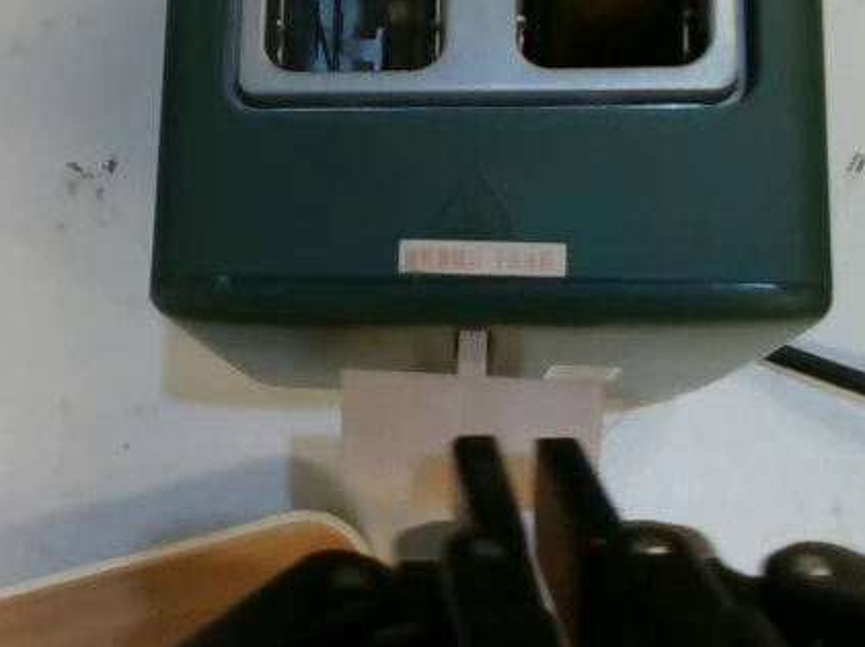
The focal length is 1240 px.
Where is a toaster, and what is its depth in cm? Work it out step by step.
Pixel: (387, 181)
Edges: (163, 99), (822, 99)
Size in pixels = 822 - 163 = 659 px
True size: about 12.3 cm
Distance = focal length * true size / size in pixels = 1240 * 12.3 / 659 = 23.1 cm
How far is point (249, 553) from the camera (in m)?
0.372
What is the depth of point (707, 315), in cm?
22.6
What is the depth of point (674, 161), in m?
0.227
